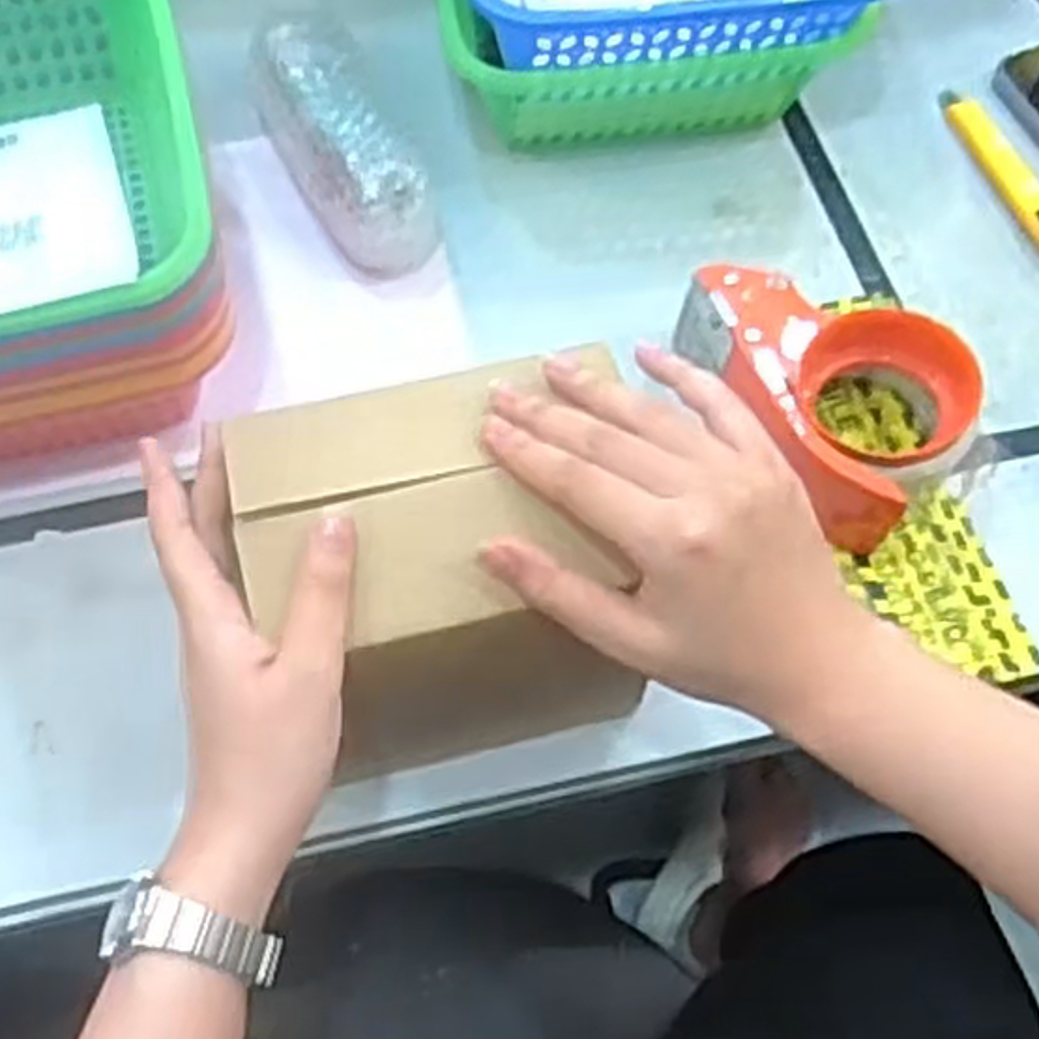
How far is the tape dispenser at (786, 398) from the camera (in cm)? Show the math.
Opposite edges: (696, 270), (900, 520)
Actual span: about 15.3 cm
Apparent span = sqrt((900 - 696)^2 + (520 - 270)^2) = 323 px
Focal length: about 1280 px
Distance from the camera = focal length * actual span / apparent span = 1280 * 15.3 / 323 = 60.6 cm
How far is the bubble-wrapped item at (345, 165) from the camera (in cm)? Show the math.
Opposite edges: (270, 22), (415, 272)
Actual span: about 15.6 cm
Apparent span = sqrt((415 - 270)^2 + (272 - 22)^2) = 289 px
Distance from the camera = focal length * actual span / apparent span = 1280 * 15.6 / 289 = 69.1 cm
